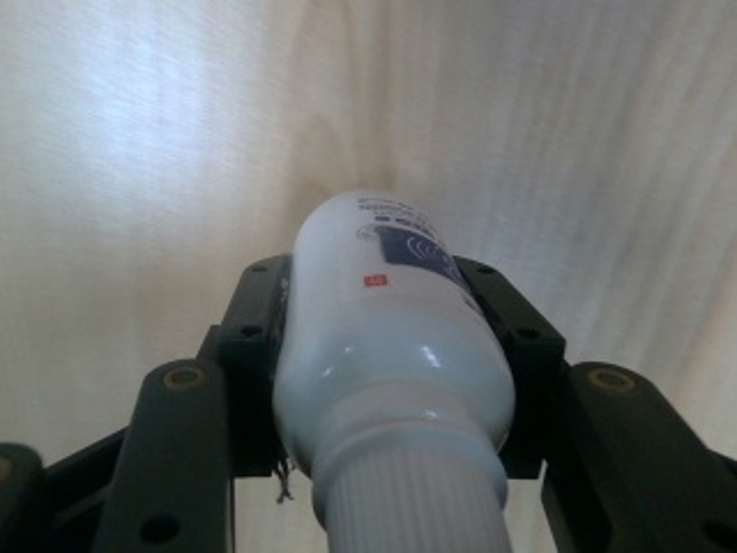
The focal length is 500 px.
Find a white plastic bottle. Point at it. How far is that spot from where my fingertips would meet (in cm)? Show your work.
Where the fingertips would meet: pixel (356, 305), depth ~ 11.2 cm
White plastic bottle: pixel (394, 388), depth ~ 6.3 cm
Forward = object depth - fingertip depth = 6.3 - 11.2 = -4.9 cm
Right of the fingertips ~ 0.1 cm
Down from the fingertips ~ 0.8 cm
Distance = sqrt(forward**2 + right**2 + down**2) = sqrt((-4.9)**2 + 0.1**2 + 0.8**2) = 5.0 cm
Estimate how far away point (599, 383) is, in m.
0.070
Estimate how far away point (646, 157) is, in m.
0.122
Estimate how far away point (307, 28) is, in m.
0.109
